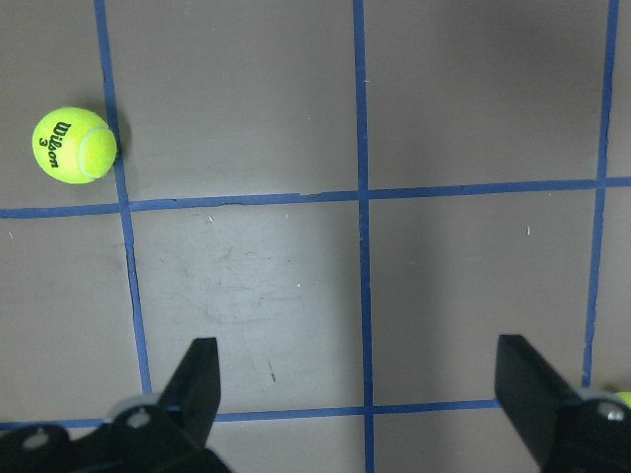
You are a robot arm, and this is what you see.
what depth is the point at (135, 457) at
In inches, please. 3.4 inches
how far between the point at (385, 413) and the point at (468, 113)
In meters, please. 0.327 meters
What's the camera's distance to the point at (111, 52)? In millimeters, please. 427 millimeters
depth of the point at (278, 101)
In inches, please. 17.3 inches
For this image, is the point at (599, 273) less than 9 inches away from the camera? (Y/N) N
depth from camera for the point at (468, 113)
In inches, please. 17.5 inches
